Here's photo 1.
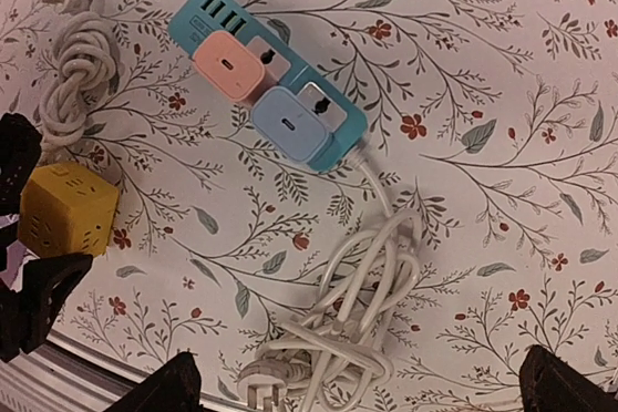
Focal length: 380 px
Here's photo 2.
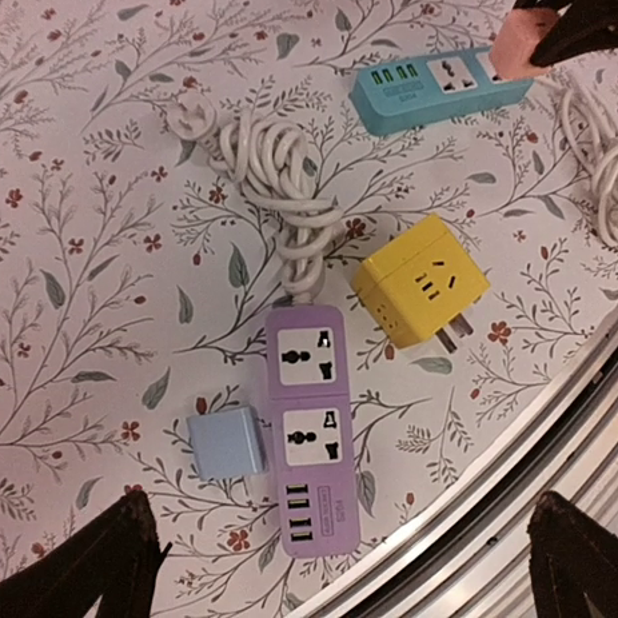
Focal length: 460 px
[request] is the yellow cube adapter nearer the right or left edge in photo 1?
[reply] left
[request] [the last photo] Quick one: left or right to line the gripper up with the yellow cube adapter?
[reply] right
